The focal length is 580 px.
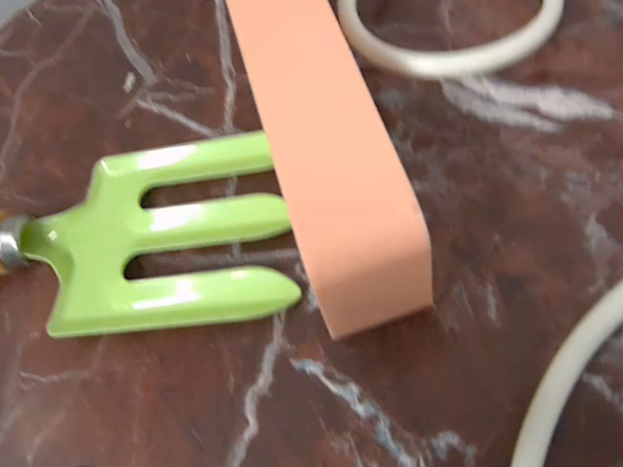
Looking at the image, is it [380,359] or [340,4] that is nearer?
[380,359]

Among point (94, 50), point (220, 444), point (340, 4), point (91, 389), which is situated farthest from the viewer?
point (94, 50)

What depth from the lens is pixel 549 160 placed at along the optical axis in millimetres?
185

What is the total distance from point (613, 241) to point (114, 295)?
0.163 meters

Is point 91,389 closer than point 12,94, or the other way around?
point 91,389

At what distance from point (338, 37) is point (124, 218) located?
0.106 metres

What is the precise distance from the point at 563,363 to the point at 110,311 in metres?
0.145

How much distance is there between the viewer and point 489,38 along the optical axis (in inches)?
8.35

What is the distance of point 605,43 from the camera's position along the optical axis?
0.195 meters

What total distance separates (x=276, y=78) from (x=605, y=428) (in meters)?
0.124

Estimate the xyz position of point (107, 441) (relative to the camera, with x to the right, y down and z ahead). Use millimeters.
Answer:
(-63, 59, 195)

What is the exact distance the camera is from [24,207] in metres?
0.250

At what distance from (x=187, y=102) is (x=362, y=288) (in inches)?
5.23

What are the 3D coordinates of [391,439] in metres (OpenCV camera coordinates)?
(0.023, 0.052, 0.168)

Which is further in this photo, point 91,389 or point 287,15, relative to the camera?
point 91,389

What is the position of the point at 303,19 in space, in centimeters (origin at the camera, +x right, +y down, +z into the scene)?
(-0.2, -6.2, 17.4)

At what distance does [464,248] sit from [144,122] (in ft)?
0.475

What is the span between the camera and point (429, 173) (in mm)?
197

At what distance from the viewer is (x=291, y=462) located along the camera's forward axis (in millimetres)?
174

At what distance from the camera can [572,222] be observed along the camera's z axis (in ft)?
0.574

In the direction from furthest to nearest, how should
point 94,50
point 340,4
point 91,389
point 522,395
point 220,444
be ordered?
point 94,50
point 340,4
point 91,389
point 220,444
point 522,395

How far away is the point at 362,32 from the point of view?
0.741ft

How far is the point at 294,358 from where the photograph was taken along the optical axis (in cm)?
18.6
